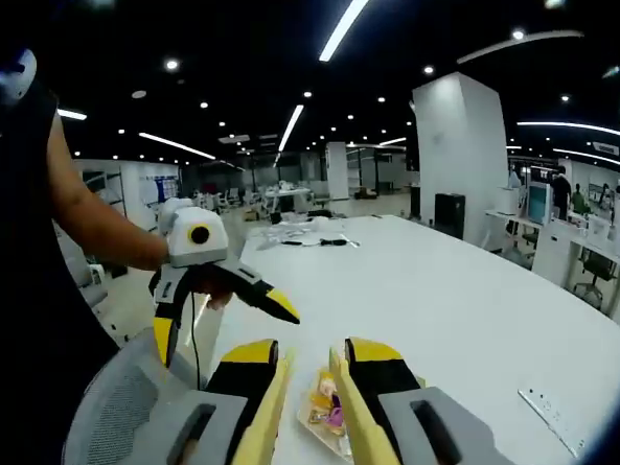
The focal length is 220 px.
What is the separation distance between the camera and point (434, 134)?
8.448 feet

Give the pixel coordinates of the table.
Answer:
(464, 312)

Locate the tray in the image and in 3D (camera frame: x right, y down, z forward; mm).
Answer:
(325,411), at (25, 290, 273)

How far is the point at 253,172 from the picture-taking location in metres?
5.619

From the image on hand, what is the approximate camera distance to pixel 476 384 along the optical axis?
0.255 metres

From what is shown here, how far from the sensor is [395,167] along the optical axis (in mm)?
5260

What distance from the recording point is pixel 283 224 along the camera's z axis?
5.166 feet

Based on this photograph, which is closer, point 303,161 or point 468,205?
point 468,205

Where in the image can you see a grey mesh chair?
(113, 411)

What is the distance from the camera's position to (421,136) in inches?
112.17

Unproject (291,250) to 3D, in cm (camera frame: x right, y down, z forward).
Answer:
(-9.5, 9.0, 111.6)

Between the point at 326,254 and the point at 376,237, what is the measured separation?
375mm

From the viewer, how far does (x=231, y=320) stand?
56.1 centimetres

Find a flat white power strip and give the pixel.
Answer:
(551, 411)

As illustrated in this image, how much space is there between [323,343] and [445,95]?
320.9 cm

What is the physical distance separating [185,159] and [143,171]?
51.99 inches

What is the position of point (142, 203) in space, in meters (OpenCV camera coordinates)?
(-4.575, -0.866, 4.760)

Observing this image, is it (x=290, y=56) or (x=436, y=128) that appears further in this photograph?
(x=436, y=128)

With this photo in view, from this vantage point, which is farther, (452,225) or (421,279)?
(452,225)

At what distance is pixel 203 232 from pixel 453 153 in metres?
3.059

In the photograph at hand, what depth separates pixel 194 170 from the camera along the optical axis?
5.491 meters
